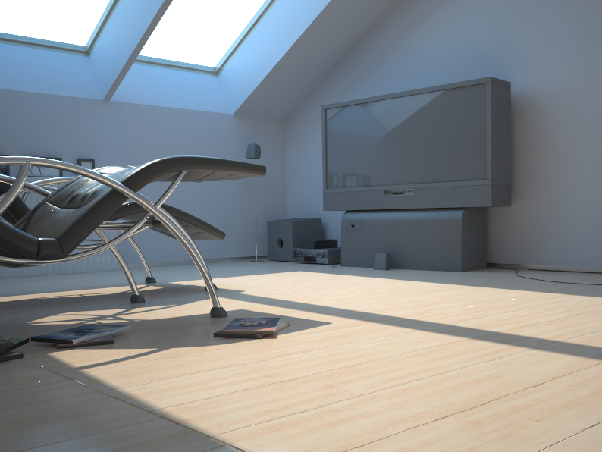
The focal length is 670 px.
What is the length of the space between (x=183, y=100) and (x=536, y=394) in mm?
5556

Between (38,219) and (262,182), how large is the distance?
4229 millimetres

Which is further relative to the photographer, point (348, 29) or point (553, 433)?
point (348, 29)

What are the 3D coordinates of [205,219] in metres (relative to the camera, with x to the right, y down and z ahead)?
(-0.94, -0.06, 6.70)

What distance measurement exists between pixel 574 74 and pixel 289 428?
14.1 feet

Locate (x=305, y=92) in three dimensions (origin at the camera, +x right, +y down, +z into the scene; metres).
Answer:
(0.04, -1.37, 7.01)

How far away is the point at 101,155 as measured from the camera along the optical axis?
6.01 m

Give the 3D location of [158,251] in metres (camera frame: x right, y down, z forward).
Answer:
(-1.34, 0.24, 6.36)

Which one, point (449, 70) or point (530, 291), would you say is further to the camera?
point (449, 70)

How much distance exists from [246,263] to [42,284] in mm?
2196

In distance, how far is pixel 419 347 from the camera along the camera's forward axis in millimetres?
2182

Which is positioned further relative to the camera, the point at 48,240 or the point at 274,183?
the point at 274,183

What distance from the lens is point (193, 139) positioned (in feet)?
21.7

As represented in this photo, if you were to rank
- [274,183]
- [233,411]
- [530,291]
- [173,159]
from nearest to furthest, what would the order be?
[233,411], [173,159], [530,291], [274,183]

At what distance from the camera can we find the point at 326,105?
6.07m

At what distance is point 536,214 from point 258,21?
10.7 feet

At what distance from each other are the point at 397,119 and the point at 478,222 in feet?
3.53

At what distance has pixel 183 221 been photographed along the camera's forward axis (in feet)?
13.3

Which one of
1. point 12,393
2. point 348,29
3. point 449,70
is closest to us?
point 12,393

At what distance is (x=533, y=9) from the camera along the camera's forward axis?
5109 millimetres

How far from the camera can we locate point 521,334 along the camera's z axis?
2.38 m

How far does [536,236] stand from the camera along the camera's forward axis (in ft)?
16.8

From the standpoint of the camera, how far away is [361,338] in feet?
7.78
